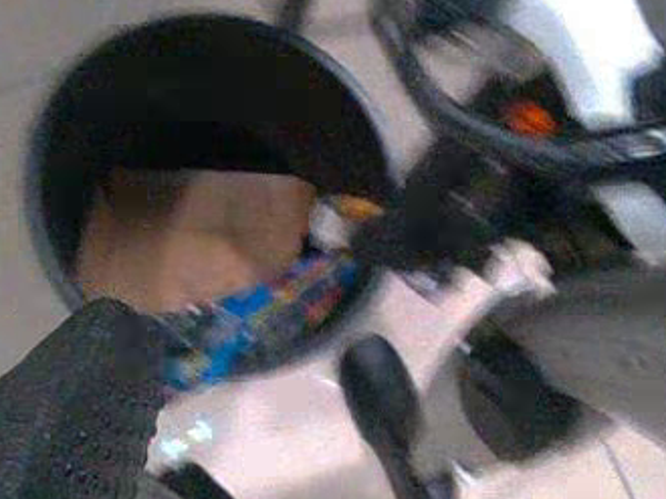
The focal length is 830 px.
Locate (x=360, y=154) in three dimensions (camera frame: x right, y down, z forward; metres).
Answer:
(0.021, -0.070, 0.613)

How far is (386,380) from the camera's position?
73.3 cm

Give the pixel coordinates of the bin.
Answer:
[200,142]

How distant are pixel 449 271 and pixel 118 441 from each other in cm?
19.0

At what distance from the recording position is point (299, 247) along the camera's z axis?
70.0cm

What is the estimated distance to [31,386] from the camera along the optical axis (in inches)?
2.99

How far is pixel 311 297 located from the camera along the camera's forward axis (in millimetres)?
603

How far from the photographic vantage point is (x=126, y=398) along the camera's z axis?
89mm

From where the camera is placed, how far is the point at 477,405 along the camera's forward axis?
0.48 meters

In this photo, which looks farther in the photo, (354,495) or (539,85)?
(354,495)

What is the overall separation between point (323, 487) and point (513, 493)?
183 millimetres

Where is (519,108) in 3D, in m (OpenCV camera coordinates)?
(0.049, -0.037, 0.218)

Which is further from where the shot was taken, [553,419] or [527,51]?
[553,419]

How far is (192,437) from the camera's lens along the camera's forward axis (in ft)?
2.38

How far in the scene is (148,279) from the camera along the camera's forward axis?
671 mm

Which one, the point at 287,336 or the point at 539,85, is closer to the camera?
the point at 539,85

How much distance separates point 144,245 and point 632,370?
1.435ft

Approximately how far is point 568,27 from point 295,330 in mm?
426
